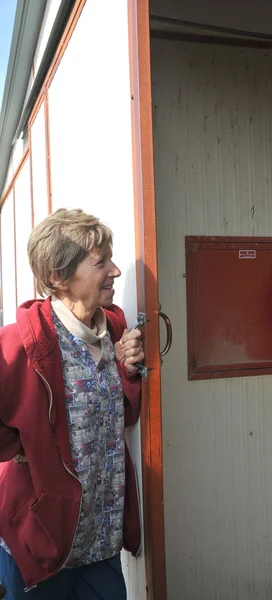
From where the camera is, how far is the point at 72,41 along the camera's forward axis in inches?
98.0

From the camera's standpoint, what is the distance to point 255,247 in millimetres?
2598

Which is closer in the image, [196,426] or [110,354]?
[110,354]

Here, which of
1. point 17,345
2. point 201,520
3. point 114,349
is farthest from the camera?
point 201,520

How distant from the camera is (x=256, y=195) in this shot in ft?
8.64

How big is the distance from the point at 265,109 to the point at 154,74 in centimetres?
65

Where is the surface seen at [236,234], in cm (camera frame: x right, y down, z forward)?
(53, -35, 258)

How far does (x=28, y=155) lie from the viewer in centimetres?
447

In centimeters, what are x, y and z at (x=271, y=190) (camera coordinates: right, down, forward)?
(74, -60, 267)

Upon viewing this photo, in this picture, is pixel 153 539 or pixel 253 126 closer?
pixel 153 539

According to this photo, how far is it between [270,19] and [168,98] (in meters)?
0.67

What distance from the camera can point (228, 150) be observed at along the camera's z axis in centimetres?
259

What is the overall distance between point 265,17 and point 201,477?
2371 millimetres

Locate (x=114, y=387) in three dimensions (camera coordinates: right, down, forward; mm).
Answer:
(-70, 286, 1589)

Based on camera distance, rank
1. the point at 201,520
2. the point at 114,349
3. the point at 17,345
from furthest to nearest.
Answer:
the point at 201,520 → the point at 114,349 → the point at 17,345

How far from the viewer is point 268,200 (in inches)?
104

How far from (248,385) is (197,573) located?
0.96 m

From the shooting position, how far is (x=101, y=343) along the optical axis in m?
1.64

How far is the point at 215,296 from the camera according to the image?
2.53 m

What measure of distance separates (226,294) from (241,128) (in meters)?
0.90

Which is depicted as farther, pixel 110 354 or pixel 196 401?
pixel 196 401

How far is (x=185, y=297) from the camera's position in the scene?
8.13 feet

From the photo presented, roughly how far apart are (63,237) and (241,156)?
1.47m
